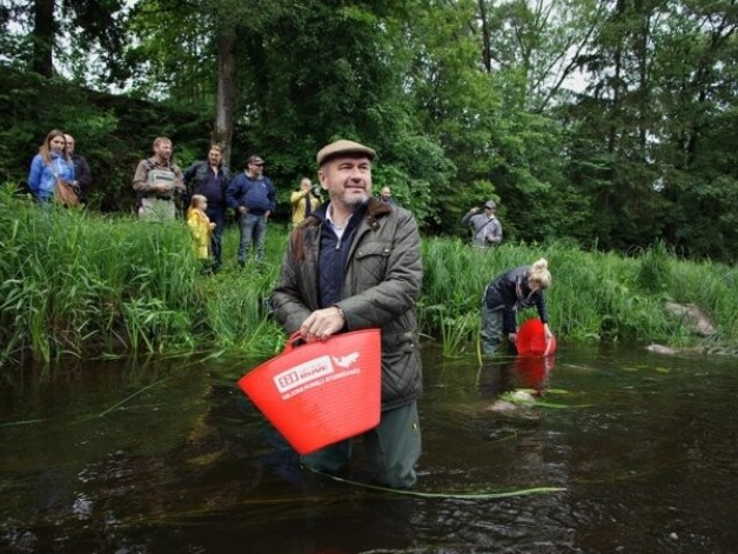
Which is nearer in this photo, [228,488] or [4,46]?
[228,488]

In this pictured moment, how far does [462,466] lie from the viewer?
3.23 metres

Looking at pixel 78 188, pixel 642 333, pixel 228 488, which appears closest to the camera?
pixel 228 488

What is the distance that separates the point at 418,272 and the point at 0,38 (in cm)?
1151

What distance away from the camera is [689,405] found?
15.4 ft

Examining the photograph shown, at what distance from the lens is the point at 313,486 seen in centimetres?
290

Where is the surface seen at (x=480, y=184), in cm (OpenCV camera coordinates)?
(356, -298, 1777)

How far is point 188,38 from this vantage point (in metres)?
13.4

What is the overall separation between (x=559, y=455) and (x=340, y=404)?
6.24 ft

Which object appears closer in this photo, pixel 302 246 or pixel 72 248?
pixel 302 246

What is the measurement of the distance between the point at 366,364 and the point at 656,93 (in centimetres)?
2489

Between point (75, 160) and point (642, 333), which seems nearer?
point (75, 160)

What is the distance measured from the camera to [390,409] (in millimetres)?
2508

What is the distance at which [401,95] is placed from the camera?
1376cm

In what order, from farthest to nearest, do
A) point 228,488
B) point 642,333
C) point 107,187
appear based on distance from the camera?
point 107,187, point 642,333, point 228,488

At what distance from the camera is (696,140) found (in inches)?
944

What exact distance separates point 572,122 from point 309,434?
77.7ft

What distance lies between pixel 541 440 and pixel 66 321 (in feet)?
14.4

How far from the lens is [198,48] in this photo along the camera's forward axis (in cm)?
1364

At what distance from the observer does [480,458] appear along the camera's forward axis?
3379 mm

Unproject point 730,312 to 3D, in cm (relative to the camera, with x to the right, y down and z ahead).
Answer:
(644, 63, 991)

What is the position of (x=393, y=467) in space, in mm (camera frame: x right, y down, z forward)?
(113, 896, 2608)

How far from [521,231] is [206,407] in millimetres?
17315
